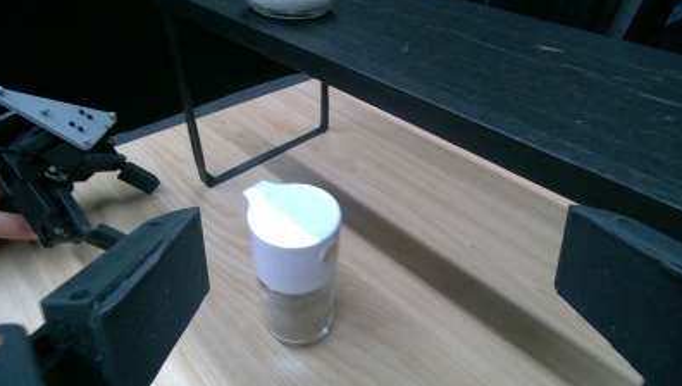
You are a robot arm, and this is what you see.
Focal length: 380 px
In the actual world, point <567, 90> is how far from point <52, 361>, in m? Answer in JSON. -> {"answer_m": 0.232}
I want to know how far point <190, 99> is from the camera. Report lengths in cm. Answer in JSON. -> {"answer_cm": 37.9}
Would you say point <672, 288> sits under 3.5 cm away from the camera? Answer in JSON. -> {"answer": false}
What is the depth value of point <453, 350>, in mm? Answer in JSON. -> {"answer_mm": 302}
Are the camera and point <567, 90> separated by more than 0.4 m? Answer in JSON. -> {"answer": false}
